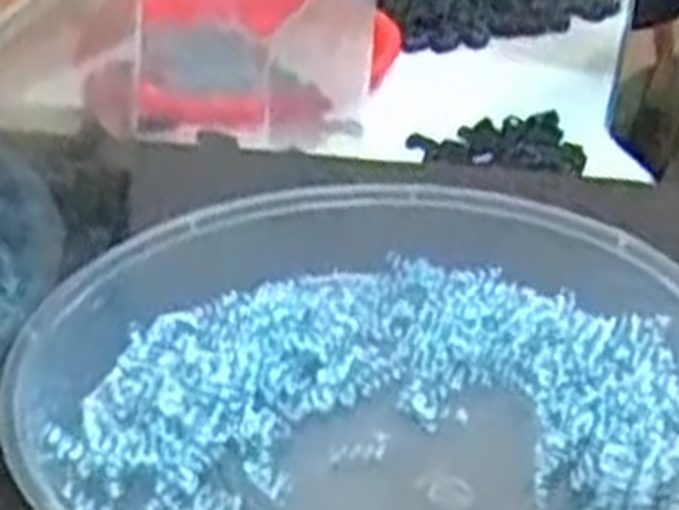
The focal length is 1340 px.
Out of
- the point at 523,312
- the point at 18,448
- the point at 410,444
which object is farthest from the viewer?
the point at 523,312

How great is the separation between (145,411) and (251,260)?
0.109 metres

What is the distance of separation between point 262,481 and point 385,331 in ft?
0.297

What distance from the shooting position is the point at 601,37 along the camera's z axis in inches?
41.29

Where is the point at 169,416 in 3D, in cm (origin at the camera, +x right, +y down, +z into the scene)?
(-5.7, 5.4, 45.0)

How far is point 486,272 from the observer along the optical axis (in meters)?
0.517

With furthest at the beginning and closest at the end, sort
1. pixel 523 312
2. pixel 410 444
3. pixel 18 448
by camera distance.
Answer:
pixel 523 312
pixel 410 444
pixel 18 448

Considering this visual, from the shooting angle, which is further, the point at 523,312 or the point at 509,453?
the point at 523,312

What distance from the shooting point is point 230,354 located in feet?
1.560

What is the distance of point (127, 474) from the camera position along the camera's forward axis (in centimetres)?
42.7

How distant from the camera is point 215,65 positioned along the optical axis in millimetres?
918

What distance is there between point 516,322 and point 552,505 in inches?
3.60

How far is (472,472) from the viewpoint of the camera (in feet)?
1.417

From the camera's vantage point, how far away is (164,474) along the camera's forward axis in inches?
16.82

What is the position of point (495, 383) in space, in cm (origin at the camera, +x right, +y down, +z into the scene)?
(5.5, 4.6, 47.2)

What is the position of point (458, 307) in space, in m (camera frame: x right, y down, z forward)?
(0.045, 0.020, 0.501)

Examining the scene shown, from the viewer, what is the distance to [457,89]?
1.012m

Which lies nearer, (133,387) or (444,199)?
(133,387)

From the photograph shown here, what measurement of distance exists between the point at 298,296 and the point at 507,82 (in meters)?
0.549

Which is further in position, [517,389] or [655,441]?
[517,389]

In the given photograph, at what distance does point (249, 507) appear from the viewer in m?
0.419

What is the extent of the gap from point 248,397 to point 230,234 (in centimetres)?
10.0

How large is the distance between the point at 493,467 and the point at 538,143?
1.515ft
